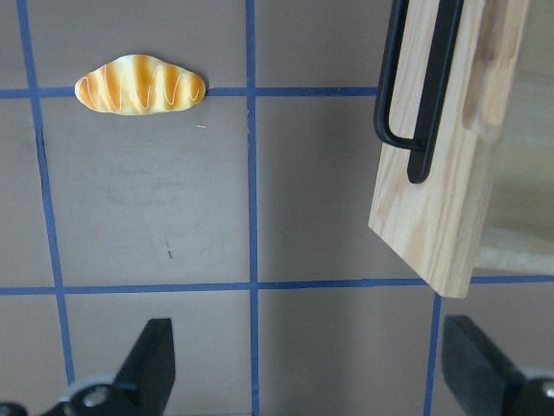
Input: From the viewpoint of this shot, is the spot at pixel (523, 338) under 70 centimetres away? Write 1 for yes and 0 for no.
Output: 1
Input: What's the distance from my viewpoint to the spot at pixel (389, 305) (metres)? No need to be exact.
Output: 0.56
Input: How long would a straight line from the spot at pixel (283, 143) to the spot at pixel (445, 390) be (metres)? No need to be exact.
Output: 0.39
